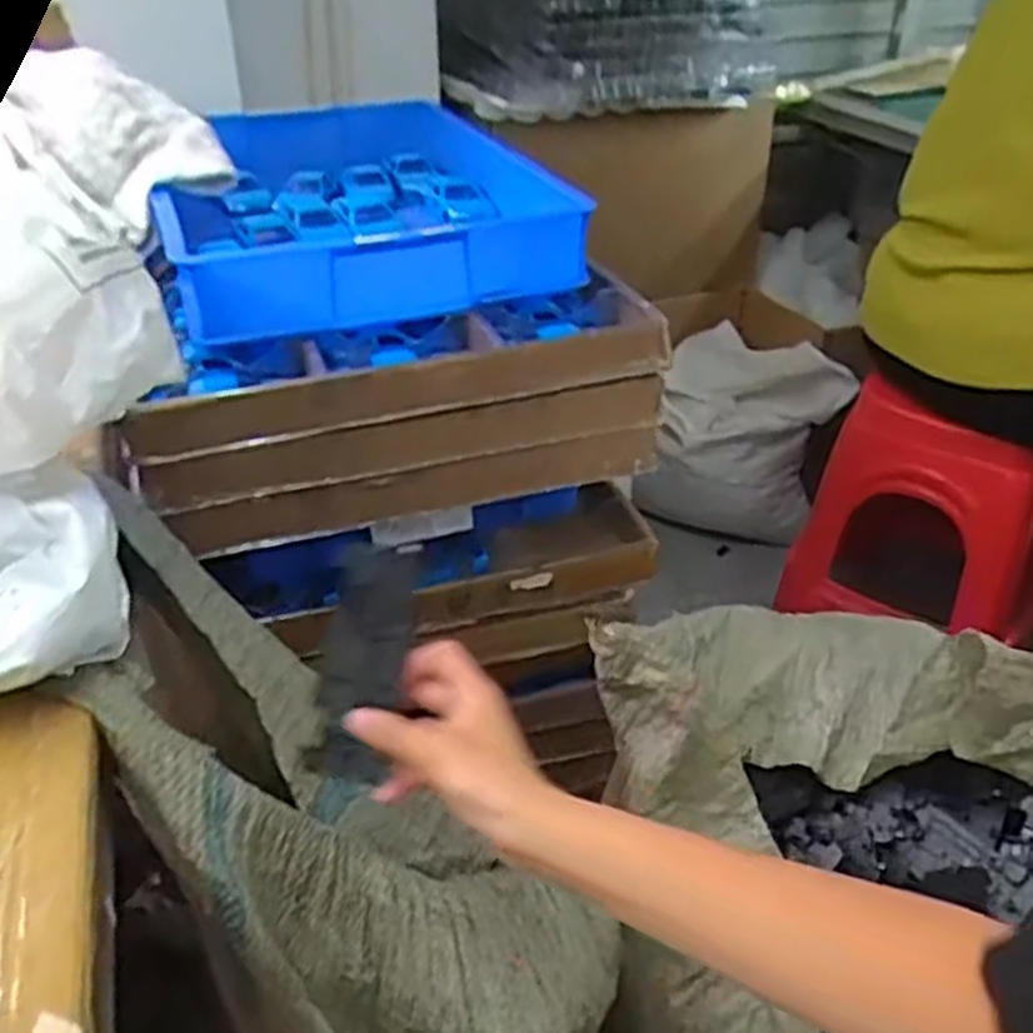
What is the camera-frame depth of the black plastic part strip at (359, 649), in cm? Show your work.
Opposite edges: (385, 548), (347, 783)
Physical size across the line of sight ~ 12.8 cm
Apparent size = sqrt((385 - 347)**2 + (783 - 548)**2) = 238 px
Focal length ~ 950 px
Depth = focal length * physical size / apparent size = 950 * 12.8 / 238 = 51.1 cm
